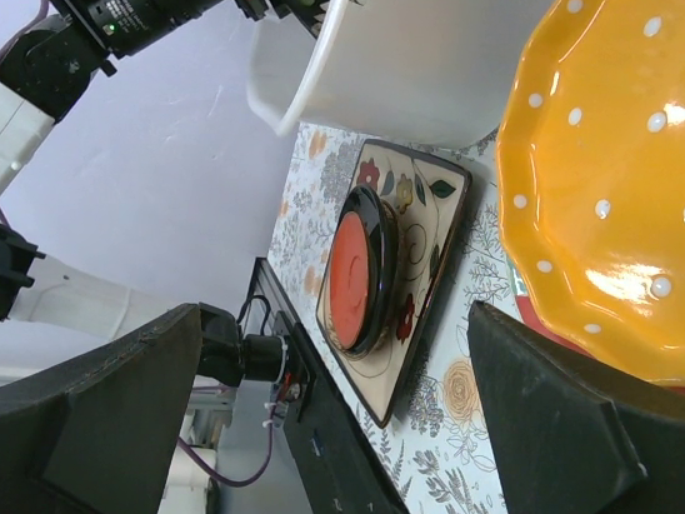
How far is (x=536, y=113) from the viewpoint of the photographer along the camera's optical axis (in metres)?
0.255

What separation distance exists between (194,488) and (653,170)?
1.066 meters

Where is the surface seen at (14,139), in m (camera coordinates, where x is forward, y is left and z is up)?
(0.411, 0.280, 0.100)

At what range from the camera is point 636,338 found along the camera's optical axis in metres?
0.195

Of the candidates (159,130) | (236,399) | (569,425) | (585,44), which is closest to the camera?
(569,425)

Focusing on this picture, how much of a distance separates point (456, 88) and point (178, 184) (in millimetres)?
672

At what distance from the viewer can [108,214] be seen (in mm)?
847

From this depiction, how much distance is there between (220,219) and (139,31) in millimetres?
536

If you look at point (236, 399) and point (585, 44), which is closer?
point (585, 44)

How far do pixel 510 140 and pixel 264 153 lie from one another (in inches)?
26.69

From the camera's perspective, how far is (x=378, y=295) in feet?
1.218

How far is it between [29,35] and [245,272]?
0.622 meters

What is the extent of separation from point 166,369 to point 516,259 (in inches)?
7.20

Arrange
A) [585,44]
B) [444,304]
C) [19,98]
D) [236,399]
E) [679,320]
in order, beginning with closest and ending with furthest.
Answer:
1. [679,320]
2. [585,44]
3. [444,304]
4. [19,98]
5. [236,399]

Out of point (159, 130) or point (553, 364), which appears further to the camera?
point (159, 130)

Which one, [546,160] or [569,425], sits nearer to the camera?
[569,425]

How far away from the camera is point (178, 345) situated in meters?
0.127

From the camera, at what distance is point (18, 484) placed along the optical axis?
2.57 inches

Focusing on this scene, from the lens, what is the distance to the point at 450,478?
32.8cm

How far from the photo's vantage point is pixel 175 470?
40.24 inches

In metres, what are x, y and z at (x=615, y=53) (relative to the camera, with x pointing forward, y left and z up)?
(0.218, -0.123, 0.092)

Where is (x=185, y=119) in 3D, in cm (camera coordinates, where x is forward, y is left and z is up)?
(82.9, 26.7, 23.4)

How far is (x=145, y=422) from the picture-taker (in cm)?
10.7
